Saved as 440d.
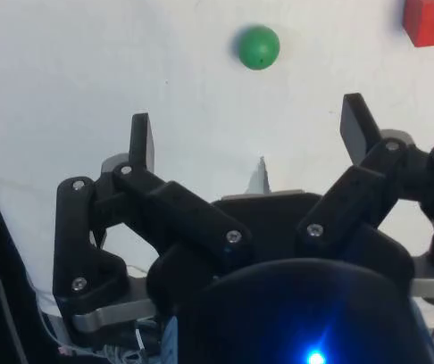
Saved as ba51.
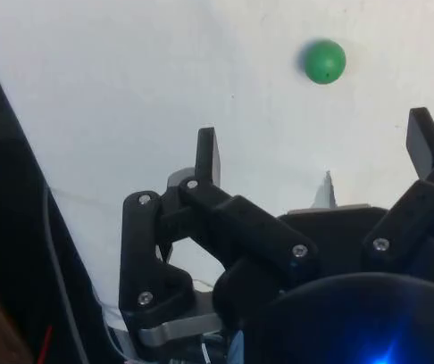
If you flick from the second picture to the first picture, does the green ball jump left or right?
left
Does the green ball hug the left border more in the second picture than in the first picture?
no
